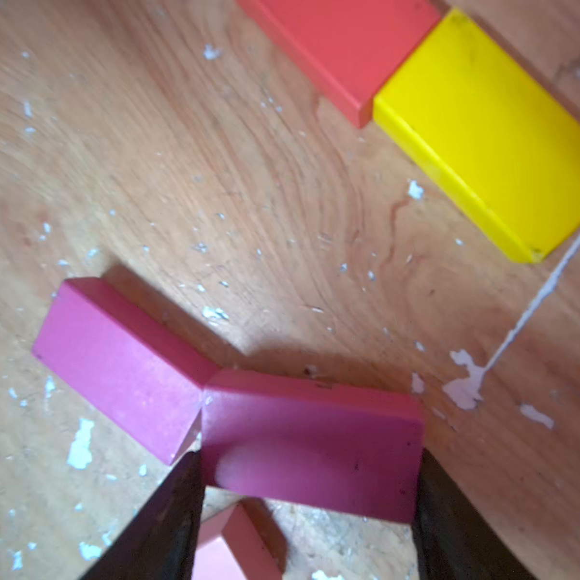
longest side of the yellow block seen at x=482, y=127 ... 59 mm
